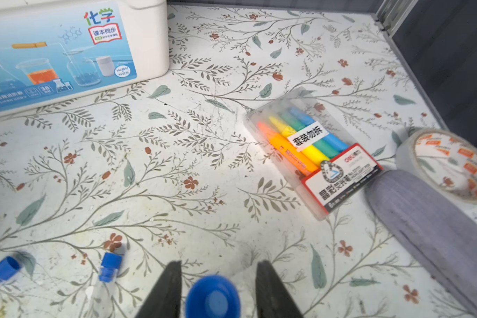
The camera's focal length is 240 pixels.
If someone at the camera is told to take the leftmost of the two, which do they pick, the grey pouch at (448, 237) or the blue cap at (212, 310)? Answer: the blue cap
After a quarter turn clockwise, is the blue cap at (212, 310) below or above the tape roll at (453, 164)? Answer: above
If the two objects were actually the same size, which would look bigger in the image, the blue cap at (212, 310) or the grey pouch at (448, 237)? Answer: the blue cap
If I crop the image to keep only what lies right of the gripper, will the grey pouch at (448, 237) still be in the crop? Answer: yes
